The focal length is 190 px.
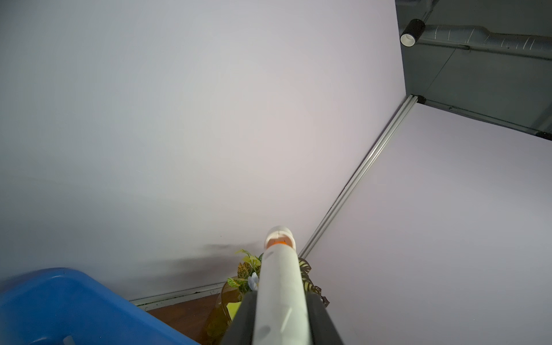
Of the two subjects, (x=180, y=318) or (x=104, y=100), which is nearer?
(x=104, y=100)

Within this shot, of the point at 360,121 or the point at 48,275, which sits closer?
the point at 48,275

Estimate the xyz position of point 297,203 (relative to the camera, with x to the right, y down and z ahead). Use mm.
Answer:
(75, 55, 693)

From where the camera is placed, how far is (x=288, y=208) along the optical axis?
2.216 ft

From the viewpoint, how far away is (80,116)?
26.0 centimetres

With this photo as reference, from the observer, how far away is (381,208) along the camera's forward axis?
79.6cm

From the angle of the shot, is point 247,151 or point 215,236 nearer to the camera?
point 247,151

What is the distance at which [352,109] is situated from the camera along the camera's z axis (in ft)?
1.974

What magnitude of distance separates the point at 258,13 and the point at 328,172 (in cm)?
50.0

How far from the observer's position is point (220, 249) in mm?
575

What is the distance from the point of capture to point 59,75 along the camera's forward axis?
232mm

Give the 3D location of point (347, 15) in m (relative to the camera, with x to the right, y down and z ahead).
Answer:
(0.155, -0.351, 0.422)

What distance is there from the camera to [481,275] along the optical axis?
58.5cm

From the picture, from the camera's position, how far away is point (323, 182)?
2.384 feet

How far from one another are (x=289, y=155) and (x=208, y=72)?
0.925 ft

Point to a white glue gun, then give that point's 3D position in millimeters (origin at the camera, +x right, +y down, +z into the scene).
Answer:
[280, 287], at (2, 37, 77)

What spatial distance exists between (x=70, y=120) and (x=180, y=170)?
157 mm

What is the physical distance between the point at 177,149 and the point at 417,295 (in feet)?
2.808
